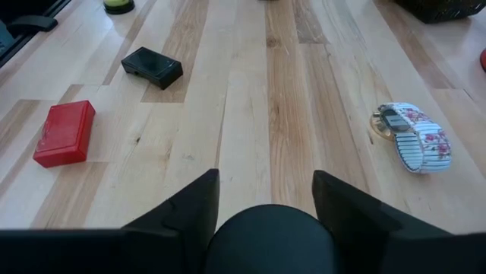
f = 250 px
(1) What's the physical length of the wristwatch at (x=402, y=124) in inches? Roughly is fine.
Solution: Approximately 3 in
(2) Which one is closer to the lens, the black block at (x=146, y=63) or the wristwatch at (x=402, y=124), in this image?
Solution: The wristwatch
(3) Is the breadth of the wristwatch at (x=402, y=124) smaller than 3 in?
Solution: Yep
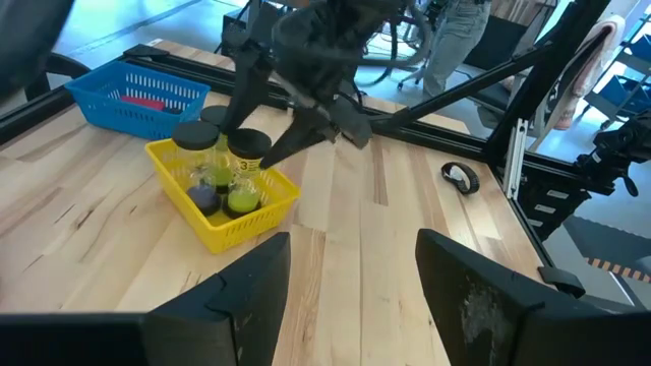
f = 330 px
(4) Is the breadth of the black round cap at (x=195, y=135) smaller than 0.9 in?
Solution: Nope
